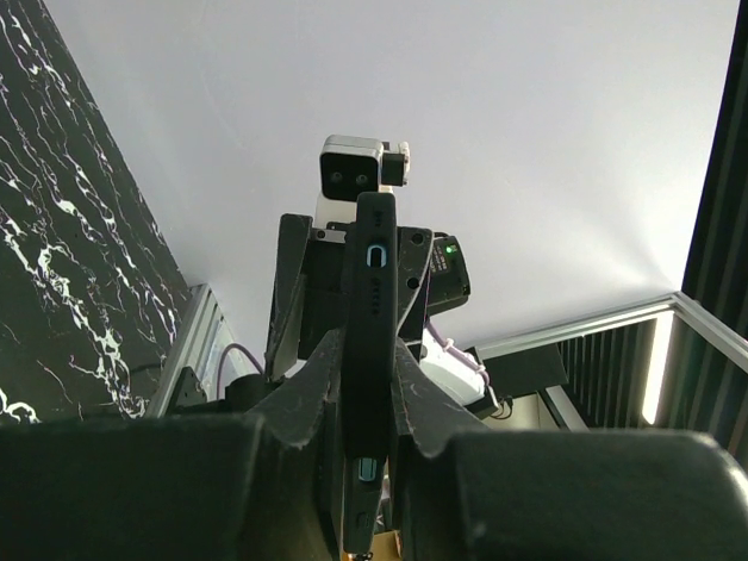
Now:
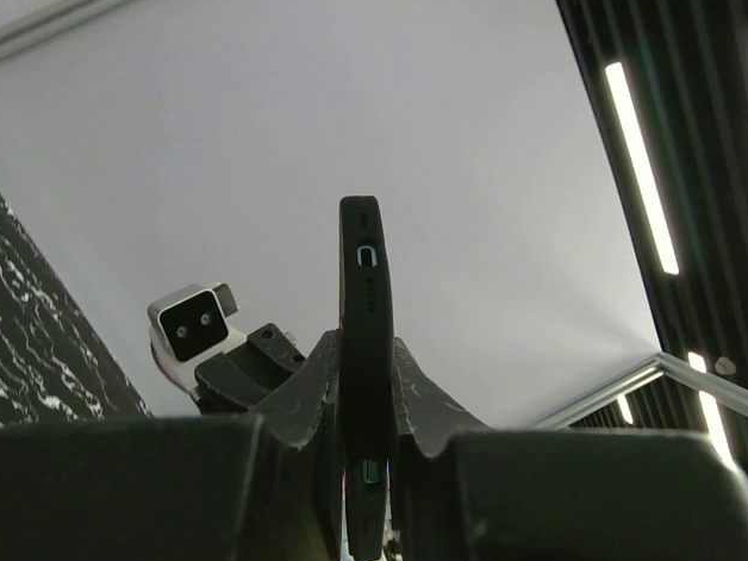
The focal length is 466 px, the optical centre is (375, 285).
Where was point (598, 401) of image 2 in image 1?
[602, 324]
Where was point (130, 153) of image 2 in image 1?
out of view
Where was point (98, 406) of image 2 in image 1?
[110, 222]
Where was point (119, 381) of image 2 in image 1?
[131, 198]
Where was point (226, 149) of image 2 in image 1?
out of view
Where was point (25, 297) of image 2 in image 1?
[31, 72]
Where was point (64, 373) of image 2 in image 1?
[77, 177]
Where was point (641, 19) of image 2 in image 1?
out of view
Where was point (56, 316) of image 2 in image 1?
[66, 105]
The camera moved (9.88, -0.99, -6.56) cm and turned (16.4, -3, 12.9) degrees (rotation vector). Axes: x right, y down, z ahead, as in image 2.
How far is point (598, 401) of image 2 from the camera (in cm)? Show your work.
In image 1: (602, 324)
Lens distortion: small
With the camera's turn undone = (602, 324) rotated by (-16.4, 3, -12.9) degrees = (665, 407)
Shift in x = 665 - 598 = 67 px
Pixels from centre = 665 - 375 = 290 px
Depth = (focal length * move right - pixels from centre * move ahead) / shift = (466 * 9.88 - 290 * (-6.56)) / 67 = (4604.08 - (-1902.4)) / 67 = 6506.48 / 67 = 97.1 cm
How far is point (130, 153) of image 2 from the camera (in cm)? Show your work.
In image 1: out of view, so can't triangulate
Depth ~ 74.5 cm
